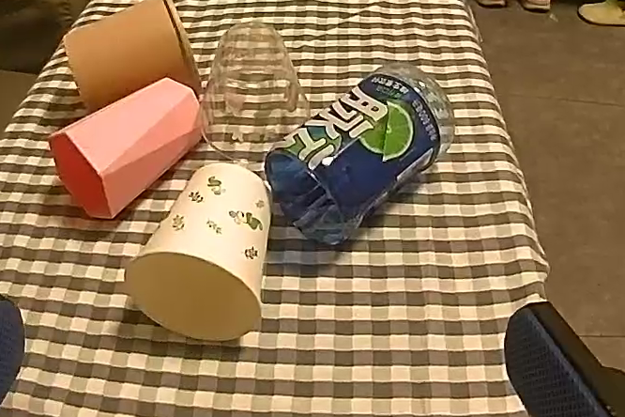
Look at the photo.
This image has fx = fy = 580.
Looking at the white cup located at column 197, row 276, how wide is it, in cm? Digits only. 6.0
Camera distance of the white cup located at column 197, row 276, in cm? Digits only. 27.2
Give an estimate of the distance between the brown paper cup located at column 134, row 48 and the white cup located at column 197, row 276. Measure in cm. Digits only. 20.0
how long the white cup located at column 197, row 276 is, in cm? Digits only. 9.5
